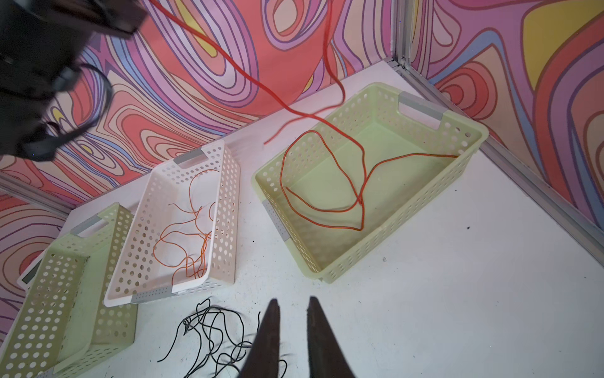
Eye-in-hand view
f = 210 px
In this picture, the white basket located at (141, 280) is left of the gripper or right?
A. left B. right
A.
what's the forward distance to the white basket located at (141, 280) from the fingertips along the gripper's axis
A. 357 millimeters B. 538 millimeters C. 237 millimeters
C.
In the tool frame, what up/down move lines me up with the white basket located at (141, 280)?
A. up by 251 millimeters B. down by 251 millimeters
B.
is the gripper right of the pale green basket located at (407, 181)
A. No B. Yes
A.
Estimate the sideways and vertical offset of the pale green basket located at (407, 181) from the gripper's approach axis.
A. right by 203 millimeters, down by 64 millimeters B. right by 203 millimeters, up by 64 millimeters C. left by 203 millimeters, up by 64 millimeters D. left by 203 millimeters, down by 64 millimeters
A.
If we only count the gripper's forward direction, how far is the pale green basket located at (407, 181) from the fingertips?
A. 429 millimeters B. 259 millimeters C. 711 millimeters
B.
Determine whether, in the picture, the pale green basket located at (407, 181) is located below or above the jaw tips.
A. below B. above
B.
